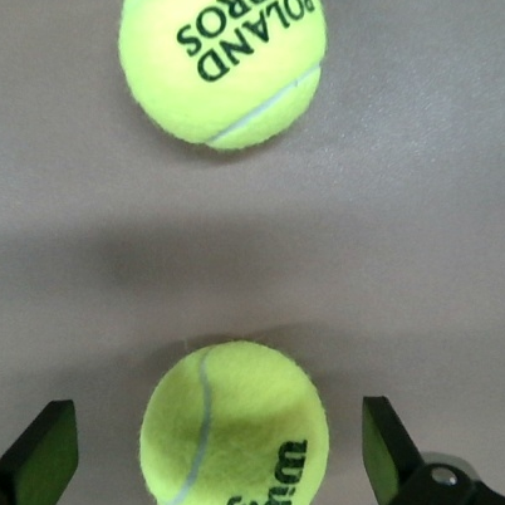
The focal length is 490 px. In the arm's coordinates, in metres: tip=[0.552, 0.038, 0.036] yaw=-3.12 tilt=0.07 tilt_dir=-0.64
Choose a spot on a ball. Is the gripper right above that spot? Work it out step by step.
Ball: pixel (234, 436)
Where the gripper would land: (219, 407)
Offset right in the image ~ 0.006 m
Offset up in the image ~ -0.001 m
Image right, in the arm's axes = (cos(yaw), sin(yaw)) = (cos(-3.12), sin(-3.12)) = (-1.000, -0.022)
Image up, in the arm's axes = (-sin(yaw), cos(yaw)) = (0.022, -1.000)
Move = offset right * image right + offset up * image up = 0.006 * (-1.000, -0.022) + (-0.001) * (0.022, -1.000) = (-0.006, 0.001) m
Target = tip + move = (0.552, 0.038) + (-0.006, 0.001) = (0.546, 0.039) m
Length of the move = sqrt((-0.006)**2 + 0.001**2) = 0.006 m
Lined up (within 0.02 m)? 0.006 < 0.02, so yes
